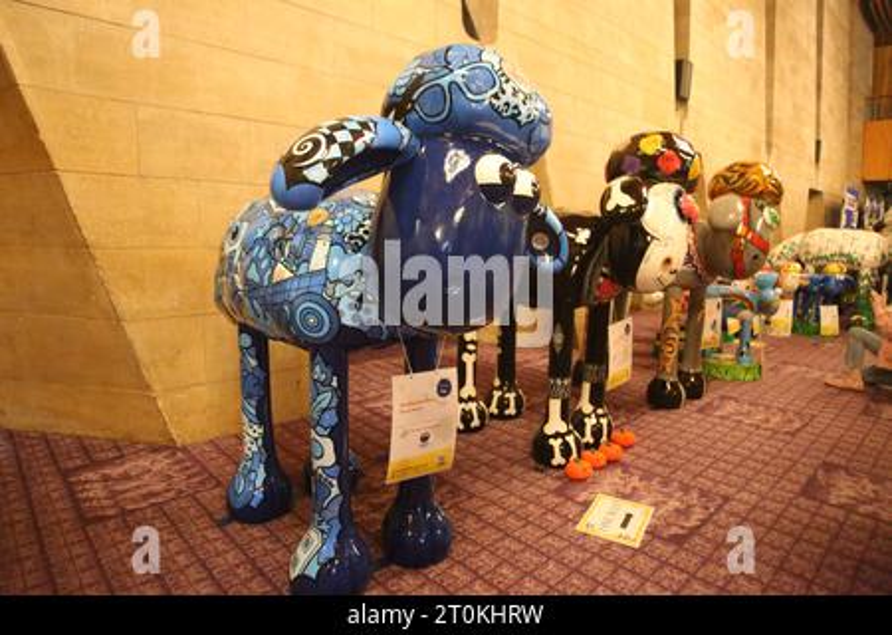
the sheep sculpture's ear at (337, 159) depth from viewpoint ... 1.59 meters
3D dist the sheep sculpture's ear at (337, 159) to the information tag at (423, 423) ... 0.78 meters
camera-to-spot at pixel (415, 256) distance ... 1.73 meters
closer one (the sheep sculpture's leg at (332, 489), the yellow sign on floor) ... The sheep sculpture's leg
